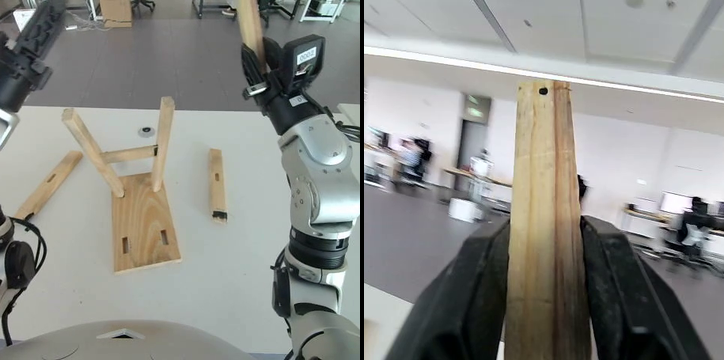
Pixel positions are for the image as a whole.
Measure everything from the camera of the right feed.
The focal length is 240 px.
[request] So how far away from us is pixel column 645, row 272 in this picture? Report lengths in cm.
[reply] About 6.2 cm
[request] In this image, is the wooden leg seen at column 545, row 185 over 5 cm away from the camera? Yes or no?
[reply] Yes
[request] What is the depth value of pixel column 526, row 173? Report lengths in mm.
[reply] About 97 mm
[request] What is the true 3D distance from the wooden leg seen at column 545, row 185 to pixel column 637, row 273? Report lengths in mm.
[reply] About 46 mm
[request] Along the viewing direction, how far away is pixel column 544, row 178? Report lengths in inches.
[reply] About 3.7 in
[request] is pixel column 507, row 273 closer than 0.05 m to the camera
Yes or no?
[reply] No
